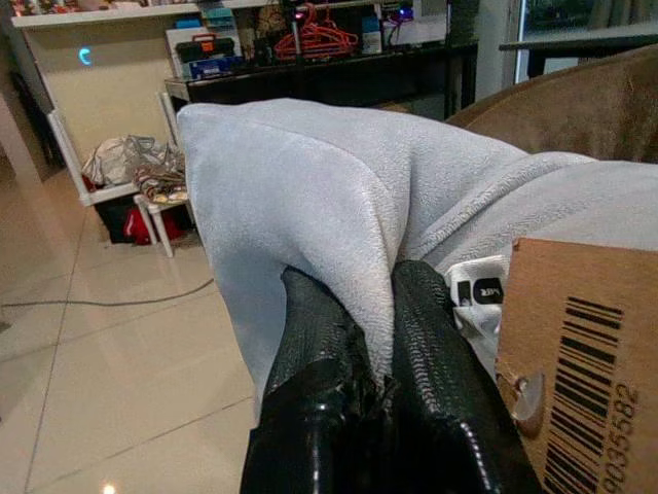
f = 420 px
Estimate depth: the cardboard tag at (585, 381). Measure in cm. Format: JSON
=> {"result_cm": 6.1}
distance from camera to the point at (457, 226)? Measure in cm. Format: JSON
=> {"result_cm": 10.9}
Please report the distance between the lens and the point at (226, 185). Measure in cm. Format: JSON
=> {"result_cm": 12.3}
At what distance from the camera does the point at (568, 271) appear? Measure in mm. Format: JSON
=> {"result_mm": 64}
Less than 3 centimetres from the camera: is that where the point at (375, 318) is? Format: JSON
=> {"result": false}
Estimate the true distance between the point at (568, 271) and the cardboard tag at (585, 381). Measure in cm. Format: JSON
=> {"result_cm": 1.6}
